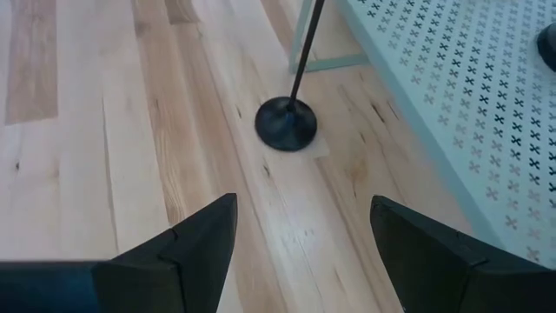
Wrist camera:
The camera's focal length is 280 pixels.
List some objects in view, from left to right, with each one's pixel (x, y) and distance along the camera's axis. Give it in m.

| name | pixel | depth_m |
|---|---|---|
| black stand | [285, 123] | 0.290 |
| light blue metal table | [470, 78] | 0.187 |

